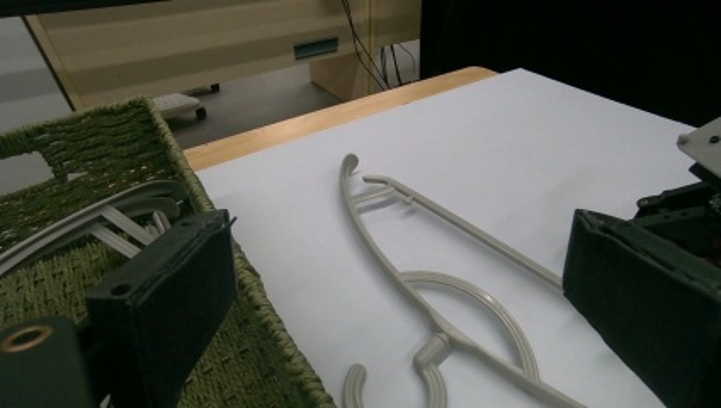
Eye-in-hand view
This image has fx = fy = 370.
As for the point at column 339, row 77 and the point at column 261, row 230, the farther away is the point at column 339, row 77.
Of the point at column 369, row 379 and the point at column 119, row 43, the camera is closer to the point at column 369, row 379.
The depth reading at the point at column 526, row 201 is 38.4 centimeters.
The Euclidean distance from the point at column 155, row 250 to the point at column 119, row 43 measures 140.9 centimeters.
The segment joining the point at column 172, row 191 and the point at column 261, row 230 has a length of 8.6 centimeters.
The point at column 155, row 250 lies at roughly 7.3 centimeters from the camera.
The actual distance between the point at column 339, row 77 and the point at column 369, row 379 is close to 190.4 centimeters.
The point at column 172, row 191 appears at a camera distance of 33.5 centimeters.
